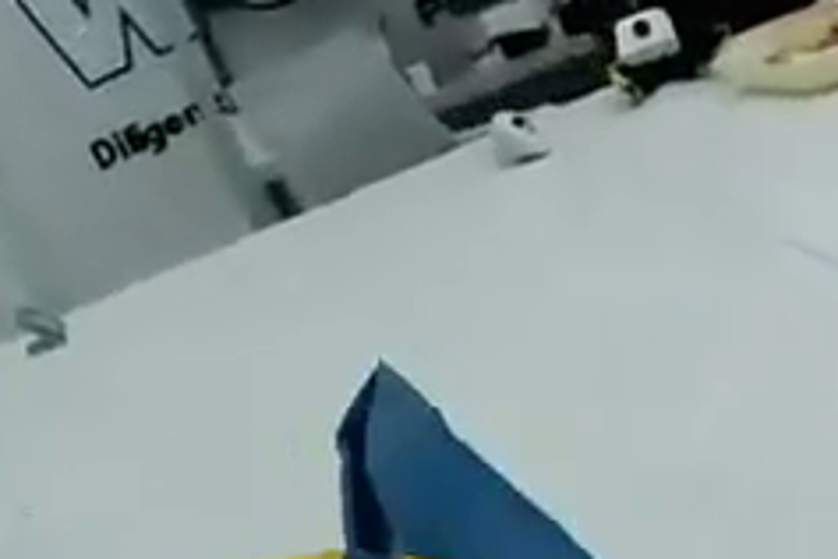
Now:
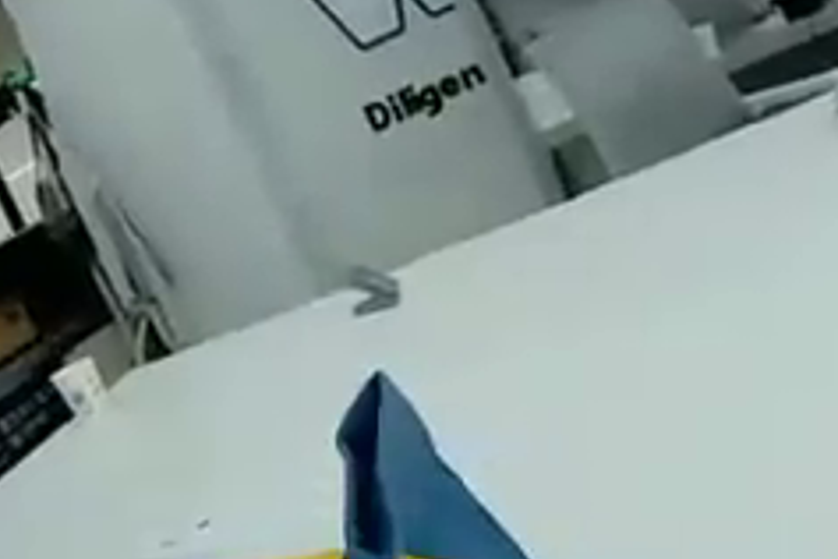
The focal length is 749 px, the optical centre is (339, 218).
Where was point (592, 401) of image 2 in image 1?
[175, 438]
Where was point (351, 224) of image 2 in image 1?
[73, 263]
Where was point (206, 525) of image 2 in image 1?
out of view
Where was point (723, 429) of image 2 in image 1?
[268, 467]
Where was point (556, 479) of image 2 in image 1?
[123, 511]
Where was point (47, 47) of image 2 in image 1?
out of view
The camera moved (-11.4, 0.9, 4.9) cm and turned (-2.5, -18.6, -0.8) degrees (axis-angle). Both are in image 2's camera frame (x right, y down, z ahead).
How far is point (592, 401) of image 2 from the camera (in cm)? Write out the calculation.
Same point in image 1: (175, 438)
Lens distortion: too large to triangulate
Estimated depth ≈ 45.1 cm
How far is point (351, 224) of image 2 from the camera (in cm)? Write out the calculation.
Same point in image 1: (73, 263)
Lens distortion: too large to triangulate
Estimated depth ≈ 287.4 cm
